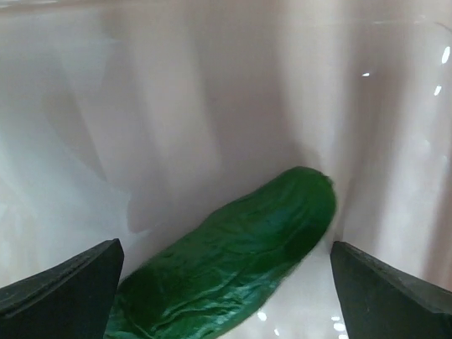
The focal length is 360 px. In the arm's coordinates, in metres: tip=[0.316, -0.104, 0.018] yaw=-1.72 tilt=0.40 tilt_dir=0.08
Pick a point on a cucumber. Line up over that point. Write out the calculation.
Cucumber: at (205, 284)
Where the gripper would land: (225, 249)
Gap right in the image ≈ -0.005 m
Gap up in the image ≈ 0.001 m
Image right, in the arm's axes = (cos(yaw), sin(yaw)) = (cos(-1.72), sin(-1.72)) = (-0.149, -0.989)
Image up, in the arm's axes = (-sin(yaw), cos(yaw)) = (0.989, -0.149)
Move = gap right × image right + gap up × image up = -0.005 × (-0.149, -0.989) + 0.001 × (0.989, -0.149) = (0.002, 0.005) m
Target = tip + move = (0.316, -0.104) + (0.002, 0.005) = (0.318, -0.099) m
Length of the move = √(0.002² + 0.005²) = 0.005 m
Lined up before the move (within 0.02 m)? 0.005 < 0.02, so yes
